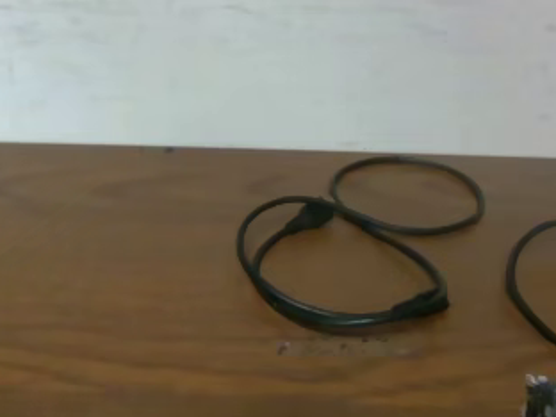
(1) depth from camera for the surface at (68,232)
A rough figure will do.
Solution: 447 mm
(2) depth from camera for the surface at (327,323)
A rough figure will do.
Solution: 377 mm
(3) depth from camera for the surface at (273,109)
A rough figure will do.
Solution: 604 mm
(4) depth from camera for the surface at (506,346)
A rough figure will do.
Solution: 377 mm
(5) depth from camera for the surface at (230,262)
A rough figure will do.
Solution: 432 mm
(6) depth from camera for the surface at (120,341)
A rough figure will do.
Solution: 345 mm
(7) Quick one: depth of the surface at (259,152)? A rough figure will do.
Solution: 614 mm
